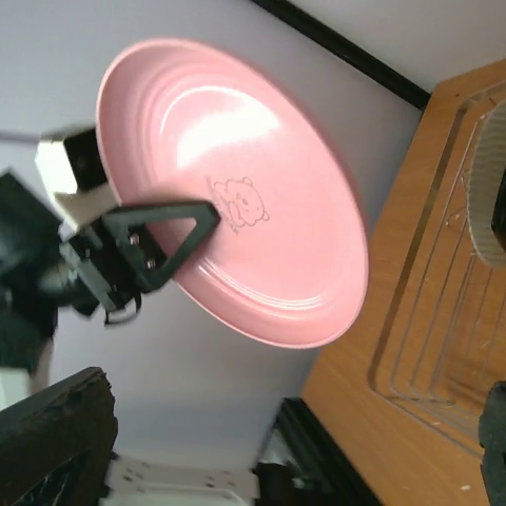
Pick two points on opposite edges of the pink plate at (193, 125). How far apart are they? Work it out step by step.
Actual size ~ 18.3 cm
Edges: (134, 46), (338, 337)
Apparent size = sqrt((338 - 134)**2 + (337 - 46)**2) = 355 px
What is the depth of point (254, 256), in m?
0.275
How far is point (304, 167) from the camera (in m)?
0.209
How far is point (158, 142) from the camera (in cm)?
26.1
